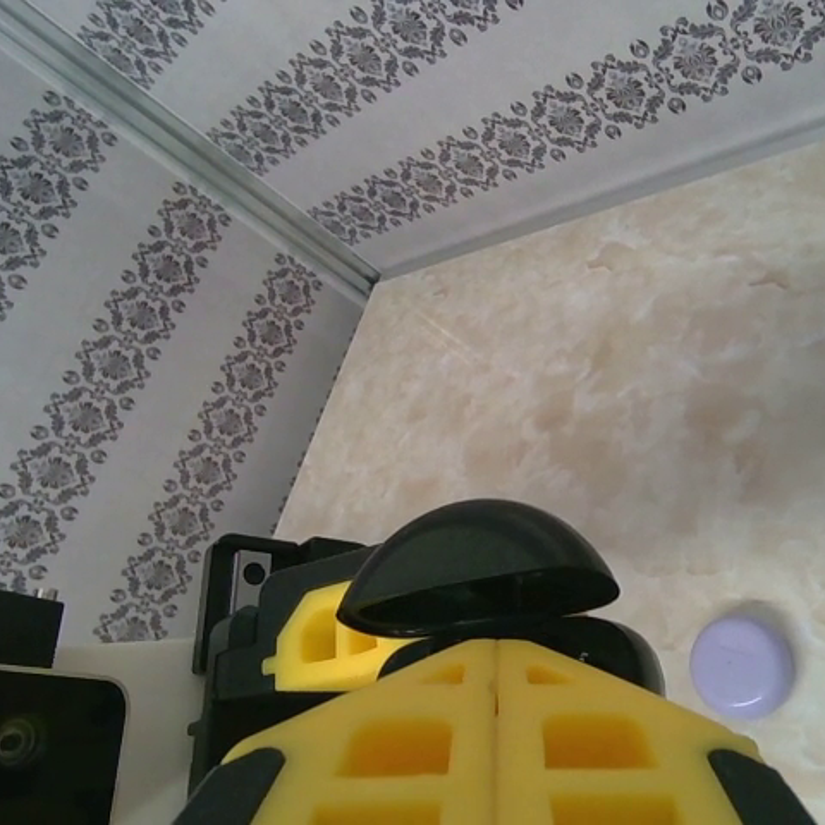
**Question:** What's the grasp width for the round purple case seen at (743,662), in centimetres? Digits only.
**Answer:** 5.3

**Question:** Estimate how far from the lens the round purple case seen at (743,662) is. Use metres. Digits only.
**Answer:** 0.324

